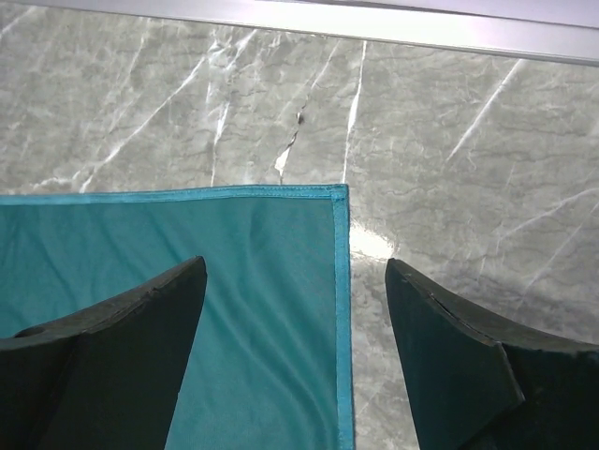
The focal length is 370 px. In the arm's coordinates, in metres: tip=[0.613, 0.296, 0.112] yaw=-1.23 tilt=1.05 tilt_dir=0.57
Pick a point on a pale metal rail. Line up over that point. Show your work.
Pale metal rail: pixel (373, 22)
Where the gripper would land: (351, 269)
Gap right in the picture ~ 0.020 m
Gap up in the picture ~ 0.157 m
Picture right, in the arm's axes = (cos(yaw), sin(yaw)) = (cos(-1.23), sin(-1.23)) = (0.334, -0.942)
Picture up, in the arm's axes = (-sin(yaw), cos(yaw)) = (0.942, 0.334)
Move = gap right * picture right + gap up * picture up = 0.020 * (0.334, -0.942) + 0.157 * (0.942, 0.334) = (0.155, 0.034) m
Goal = tip + move = (0.613, 0.296) + (0.155, 0.034) = (0.768, 0.330) m
Distance to move = sqrt(0.155**2 + 0.034**2) = 0.159 m
Lined up before the move (within 0.02 m)? 0.159 >= 0.02, so no
